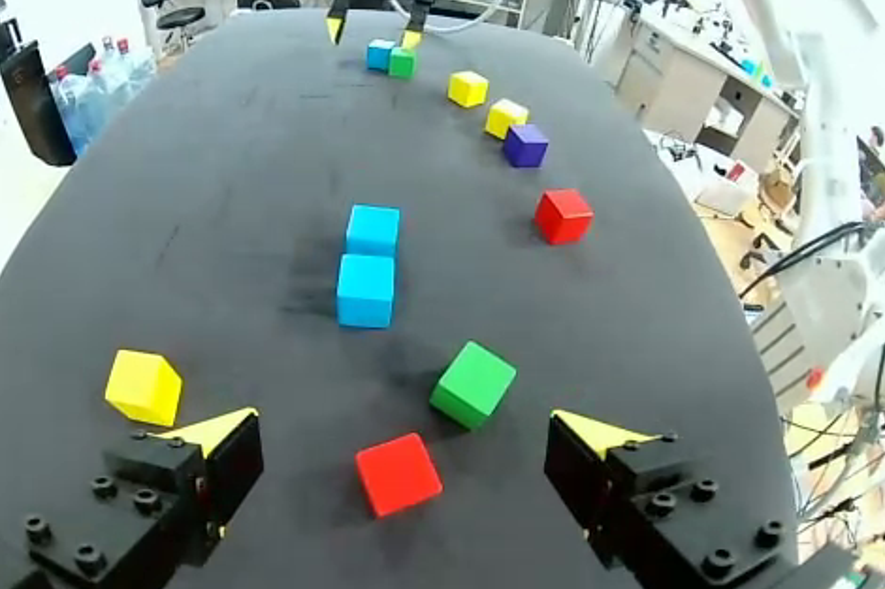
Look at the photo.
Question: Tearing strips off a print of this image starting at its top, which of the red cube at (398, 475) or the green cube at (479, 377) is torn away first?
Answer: The green cube

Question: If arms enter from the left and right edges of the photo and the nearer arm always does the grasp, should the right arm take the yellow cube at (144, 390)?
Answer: No

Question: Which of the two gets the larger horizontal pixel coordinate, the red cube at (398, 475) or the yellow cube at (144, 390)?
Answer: The red cube

